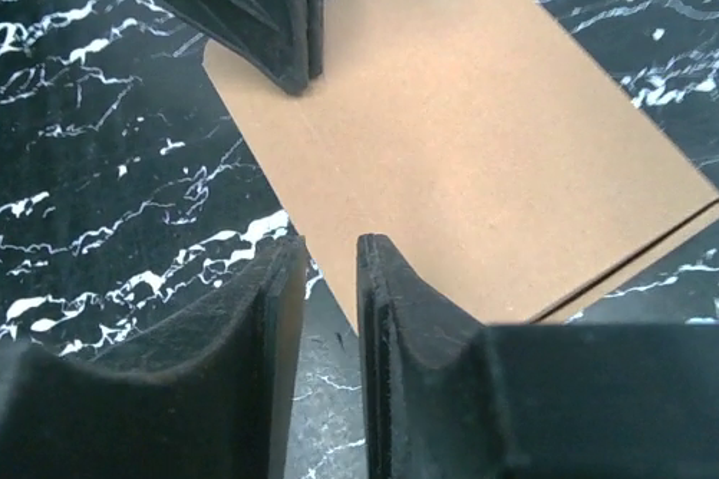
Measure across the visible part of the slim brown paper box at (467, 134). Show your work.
True span ≈ 16.3 cm
Edges: (298, 231), (593, 63)
Apparent span = √((593 - 298)² + (231 - 63)²) = 339 px
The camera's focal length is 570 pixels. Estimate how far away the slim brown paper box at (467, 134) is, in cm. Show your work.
Distance from the camera = focal length · true span / apparent span = 570 · 16.3 / 339 = 27.4 cm
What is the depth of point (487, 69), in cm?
27.7
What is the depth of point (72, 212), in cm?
34.2
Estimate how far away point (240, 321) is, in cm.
8.7
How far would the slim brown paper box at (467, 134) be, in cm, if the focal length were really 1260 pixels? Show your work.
Distance from the camera = focal length · true span / apparent span = 1260 · 16.3 / 339 = 60.6 cm
